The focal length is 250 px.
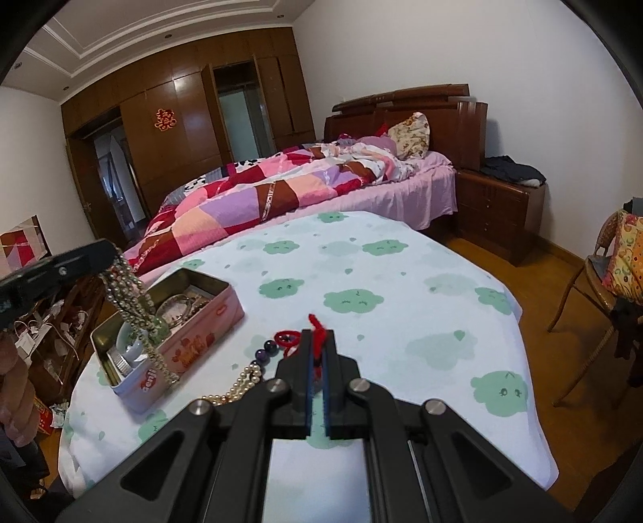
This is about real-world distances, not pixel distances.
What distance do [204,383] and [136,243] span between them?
4.183 metres

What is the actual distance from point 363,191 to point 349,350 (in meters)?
1.070

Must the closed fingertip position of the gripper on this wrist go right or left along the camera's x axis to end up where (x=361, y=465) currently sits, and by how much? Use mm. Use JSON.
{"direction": "right", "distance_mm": 32}

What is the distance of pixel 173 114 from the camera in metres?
2.319

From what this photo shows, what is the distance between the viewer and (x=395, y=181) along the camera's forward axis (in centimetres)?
122.6

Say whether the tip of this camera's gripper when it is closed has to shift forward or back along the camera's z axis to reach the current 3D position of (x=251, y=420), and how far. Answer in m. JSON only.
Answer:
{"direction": "back", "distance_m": 0.069}

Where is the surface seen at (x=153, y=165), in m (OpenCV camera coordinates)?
(-2.116, -1.436, 2.501)

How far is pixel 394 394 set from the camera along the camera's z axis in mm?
178

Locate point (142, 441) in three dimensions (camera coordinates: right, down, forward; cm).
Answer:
(-17.1, 16.7, 15.7)

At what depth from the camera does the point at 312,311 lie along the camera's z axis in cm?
29.0

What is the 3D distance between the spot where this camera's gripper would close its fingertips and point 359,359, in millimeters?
108

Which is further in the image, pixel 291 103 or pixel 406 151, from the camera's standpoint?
pixel 291 103

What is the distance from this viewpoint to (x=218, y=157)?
290.5 cm

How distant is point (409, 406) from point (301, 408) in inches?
1.42

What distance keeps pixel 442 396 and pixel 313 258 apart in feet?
0.916

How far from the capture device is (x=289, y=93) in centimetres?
283.2

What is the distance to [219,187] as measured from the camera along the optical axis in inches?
46.11

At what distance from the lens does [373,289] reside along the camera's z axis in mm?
299

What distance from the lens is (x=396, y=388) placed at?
7.16 inches

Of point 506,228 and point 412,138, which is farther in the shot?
point 412,138

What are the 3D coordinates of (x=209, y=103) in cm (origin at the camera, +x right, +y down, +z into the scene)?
(-137.3, -224.2, 244.8)

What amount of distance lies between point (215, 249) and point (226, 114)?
388.6 centimetres

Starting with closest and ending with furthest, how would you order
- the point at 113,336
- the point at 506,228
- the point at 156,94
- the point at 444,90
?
1. the point at 113,336
2. the point at 506,228
3. the point at 444,90
4. the point at 156,94

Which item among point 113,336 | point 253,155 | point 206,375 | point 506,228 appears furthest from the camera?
point 253,155

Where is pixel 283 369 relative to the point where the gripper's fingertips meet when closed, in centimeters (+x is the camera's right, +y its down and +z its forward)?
(-1.3, 0.1, -3.7)

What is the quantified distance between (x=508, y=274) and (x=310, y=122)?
333.7 centimetres

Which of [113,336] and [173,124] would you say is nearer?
[113,336]
